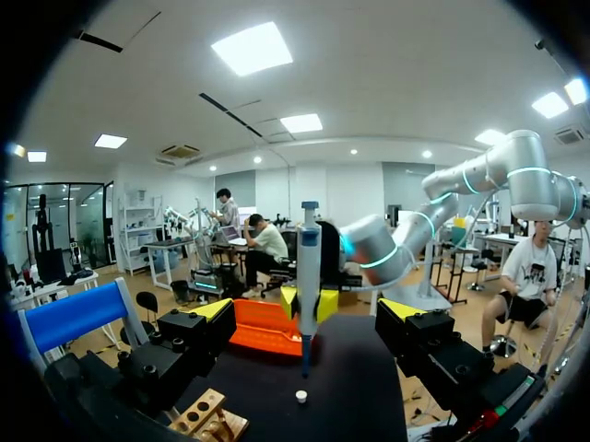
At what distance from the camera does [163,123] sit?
2.071m

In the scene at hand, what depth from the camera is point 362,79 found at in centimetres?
165.4

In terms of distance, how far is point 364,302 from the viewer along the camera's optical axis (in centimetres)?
231.6

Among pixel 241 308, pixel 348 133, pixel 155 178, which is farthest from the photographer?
pixel 155 178

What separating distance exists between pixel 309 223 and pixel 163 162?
493.6 centimetres

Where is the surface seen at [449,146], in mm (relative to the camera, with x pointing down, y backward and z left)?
(-1738, -2977, -3039)

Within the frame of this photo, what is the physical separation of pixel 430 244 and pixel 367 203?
3.219 m

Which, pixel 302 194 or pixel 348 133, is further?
pixel 302 194

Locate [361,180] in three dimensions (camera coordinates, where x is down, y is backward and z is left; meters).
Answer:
(-1.332, -5.049, -1.574)

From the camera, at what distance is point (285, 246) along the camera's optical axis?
2.584 metres

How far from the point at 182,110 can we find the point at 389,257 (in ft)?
9.479

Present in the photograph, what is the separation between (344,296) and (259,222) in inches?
57.07

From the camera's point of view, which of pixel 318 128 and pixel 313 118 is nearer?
pixel 313 118

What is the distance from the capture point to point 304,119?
266.8cm

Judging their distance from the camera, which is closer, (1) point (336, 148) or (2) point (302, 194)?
(1) point (336, 148)

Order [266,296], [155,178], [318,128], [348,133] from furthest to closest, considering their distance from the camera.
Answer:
[155,178], [348,133], [318,128], [266,296]

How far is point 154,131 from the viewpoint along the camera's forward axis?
2186 millimetres

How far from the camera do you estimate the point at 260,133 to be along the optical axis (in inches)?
127.61

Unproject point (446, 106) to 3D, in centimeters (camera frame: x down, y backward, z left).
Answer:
(-174.2, -177.7, -200.8)

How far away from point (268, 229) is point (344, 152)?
2838 millimetres

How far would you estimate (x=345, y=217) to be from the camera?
519.5 cm

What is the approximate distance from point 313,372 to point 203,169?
5.785 m

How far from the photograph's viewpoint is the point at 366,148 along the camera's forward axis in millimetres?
3902
